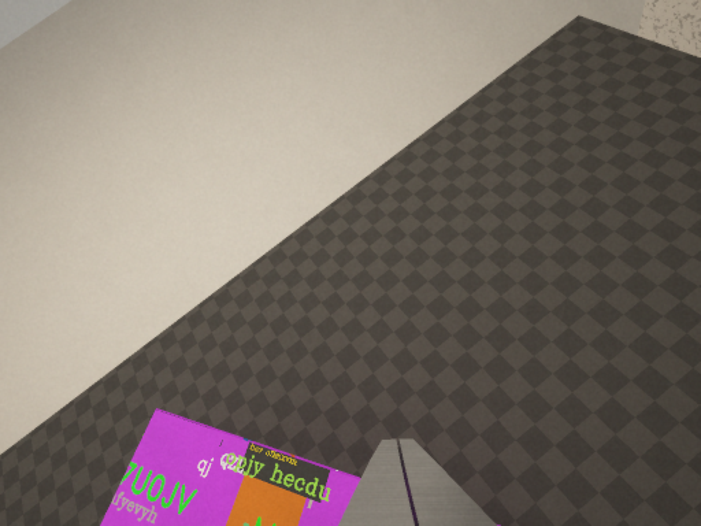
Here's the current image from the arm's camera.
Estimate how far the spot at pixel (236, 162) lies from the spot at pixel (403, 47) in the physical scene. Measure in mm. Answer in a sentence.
The real-world distance between the spot at pixel (403, 47) and the spot at pixel (236, 162) is approximately 853 millimetres.
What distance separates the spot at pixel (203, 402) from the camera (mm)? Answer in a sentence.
The spot at pixel (203, 402) lies at roughly 308 millimetres from the camera.
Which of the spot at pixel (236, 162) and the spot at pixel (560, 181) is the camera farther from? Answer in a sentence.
Looking at the spot at pixel (236, 162) and the spot at pixel (560, 181), the one further back is the spot at pixel (236, 162).
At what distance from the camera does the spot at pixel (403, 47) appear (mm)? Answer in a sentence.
The image puts the spot at pixel (403, 47) at a depth of 1860 millimetres.
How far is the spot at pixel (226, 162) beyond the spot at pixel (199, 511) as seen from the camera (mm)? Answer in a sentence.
How much farther the spot at pixel (226, 162) is than the spot at pixel (199, 511) from the camera: 1672 millimetres.
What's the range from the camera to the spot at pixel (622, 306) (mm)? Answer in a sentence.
In this image, the depth of the spot at pixel (622, 306) is roughly 253 millimetres.
